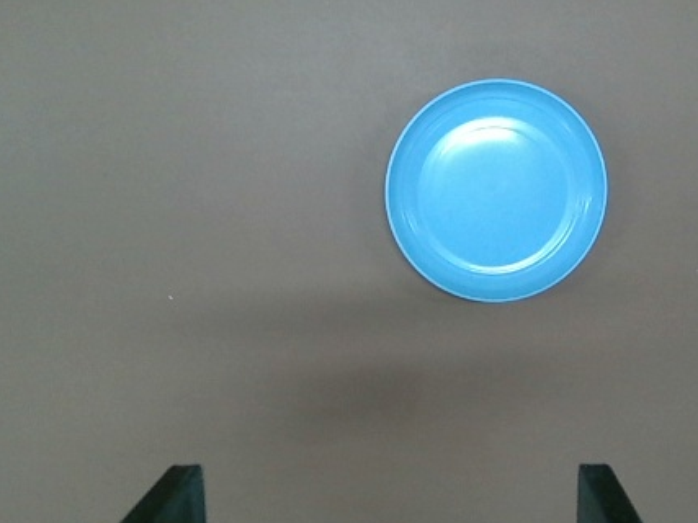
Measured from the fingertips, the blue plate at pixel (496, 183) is 432 mm away.
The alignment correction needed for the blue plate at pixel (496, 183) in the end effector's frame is 66 mm right and 76 mm up.
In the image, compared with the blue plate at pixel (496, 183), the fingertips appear lower.
